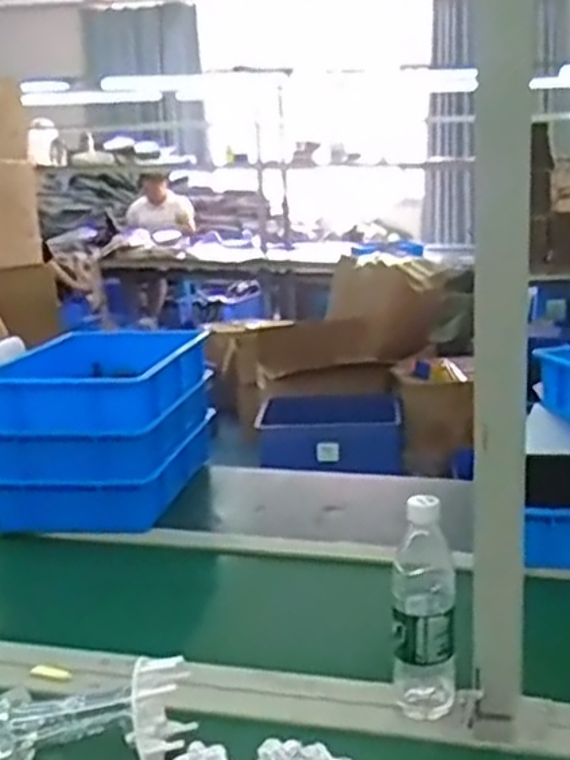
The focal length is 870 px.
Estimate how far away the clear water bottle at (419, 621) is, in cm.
91.6
